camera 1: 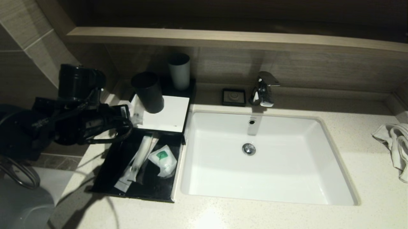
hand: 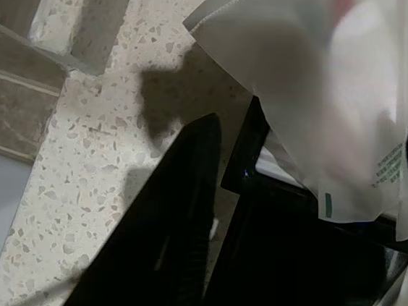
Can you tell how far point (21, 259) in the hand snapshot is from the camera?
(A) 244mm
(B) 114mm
A
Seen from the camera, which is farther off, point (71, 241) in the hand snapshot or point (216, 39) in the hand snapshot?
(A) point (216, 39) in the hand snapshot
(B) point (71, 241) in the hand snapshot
B
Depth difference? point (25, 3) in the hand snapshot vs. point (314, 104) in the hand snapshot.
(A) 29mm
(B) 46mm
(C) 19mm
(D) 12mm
B
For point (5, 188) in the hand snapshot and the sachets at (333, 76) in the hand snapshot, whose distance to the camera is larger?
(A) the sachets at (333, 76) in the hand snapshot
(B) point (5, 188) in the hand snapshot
B
